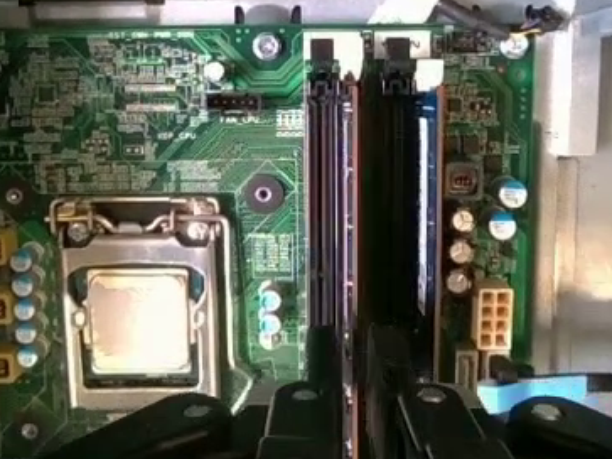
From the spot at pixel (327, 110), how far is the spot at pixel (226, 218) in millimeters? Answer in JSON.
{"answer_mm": 48}

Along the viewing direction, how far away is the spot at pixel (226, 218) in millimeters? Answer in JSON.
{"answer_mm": 199}

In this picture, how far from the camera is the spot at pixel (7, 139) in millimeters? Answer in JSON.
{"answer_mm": 196}

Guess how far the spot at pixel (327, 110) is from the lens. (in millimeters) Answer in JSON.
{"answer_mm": 173}

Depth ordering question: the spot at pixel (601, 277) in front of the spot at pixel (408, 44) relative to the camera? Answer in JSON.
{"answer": false}

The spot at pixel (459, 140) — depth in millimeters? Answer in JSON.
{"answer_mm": 197}

